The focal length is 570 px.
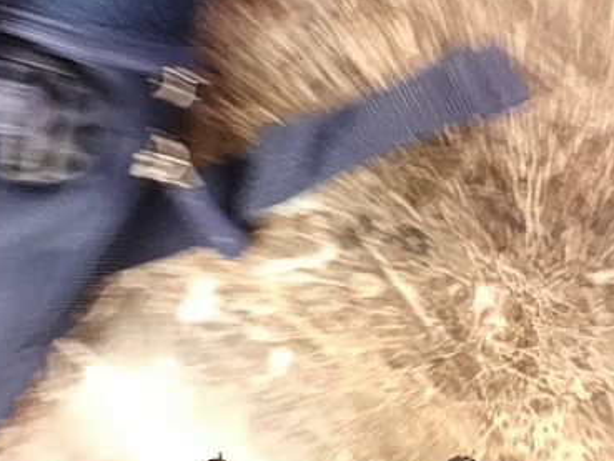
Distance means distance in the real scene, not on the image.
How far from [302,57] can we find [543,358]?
11.8cm

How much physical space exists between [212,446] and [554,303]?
0.395 feet

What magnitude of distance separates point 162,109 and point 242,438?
0.108 meters

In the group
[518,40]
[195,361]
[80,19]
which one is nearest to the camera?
[80,19]

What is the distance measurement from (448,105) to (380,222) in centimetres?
4.0

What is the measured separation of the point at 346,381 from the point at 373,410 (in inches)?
0.49

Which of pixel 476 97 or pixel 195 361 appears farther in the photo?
pixel 195 361

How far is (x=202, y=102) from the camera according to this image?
0.176 metres

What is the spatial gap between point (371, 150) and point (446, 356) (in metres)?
0.066

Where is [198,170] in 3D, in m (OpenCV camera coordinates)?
(-0.034, -0.019, 0.176)

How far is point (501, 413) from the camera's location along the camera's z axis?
164 mm

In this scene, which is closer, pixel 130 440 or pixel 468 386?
pixel 468 386

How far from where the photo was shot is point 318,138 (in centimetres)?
17.0

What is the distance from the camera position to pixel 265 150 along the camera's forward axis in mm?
173

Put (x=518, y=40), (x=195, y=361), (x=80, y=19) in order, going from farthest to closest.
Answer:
(x=195, y=361) → (x=518, y=40) → (x=80, y=19)

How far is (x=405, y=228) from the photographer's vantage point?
6.55 inches

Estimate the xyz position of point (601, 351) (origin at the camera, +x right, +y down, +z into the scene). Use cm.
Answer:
(9.0, 3.8, 15.7)

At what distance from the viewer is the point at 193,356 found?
182mm

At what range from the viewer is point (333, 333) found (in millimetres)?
172

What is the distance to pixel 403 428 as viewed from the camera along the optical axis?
6.70 inches

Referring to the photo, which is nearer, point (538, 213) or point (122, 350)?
point (538, 213)

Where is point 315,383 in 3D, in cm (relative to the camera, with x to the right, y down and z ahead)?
(0.2, 4.8, 17.5)

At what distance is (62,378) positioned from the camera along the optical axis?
193mm
